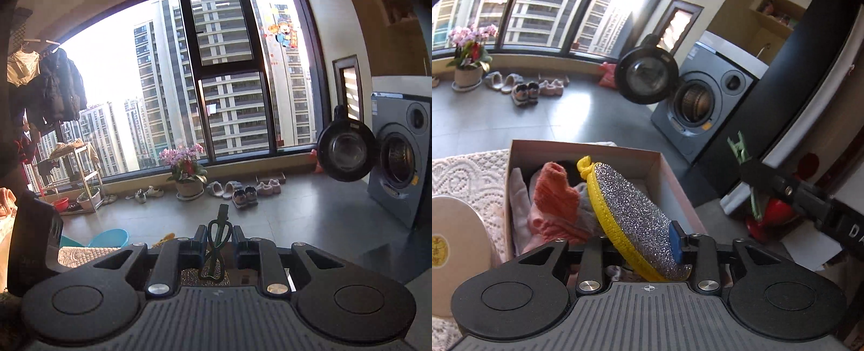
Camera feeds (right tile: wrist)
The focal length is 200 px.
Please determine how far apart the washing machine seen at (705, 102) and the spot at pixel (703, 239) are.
About 1.45 m.
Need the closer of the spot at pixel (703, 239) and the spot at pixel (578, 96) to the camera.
The spot at pixel (703, 239).
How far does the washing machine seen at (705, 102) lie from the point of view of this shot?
About 1.38 m.
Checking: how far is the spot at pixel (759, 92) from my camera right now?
About 1.01 m.
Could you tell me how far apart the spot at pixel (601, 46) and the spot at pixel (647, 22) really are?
About 0.53 m.
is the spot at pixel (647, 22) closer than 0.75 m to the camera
No.
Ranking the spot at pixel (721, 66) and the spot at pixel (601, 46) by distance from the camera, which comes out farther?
The spot at pixel (601, 46).
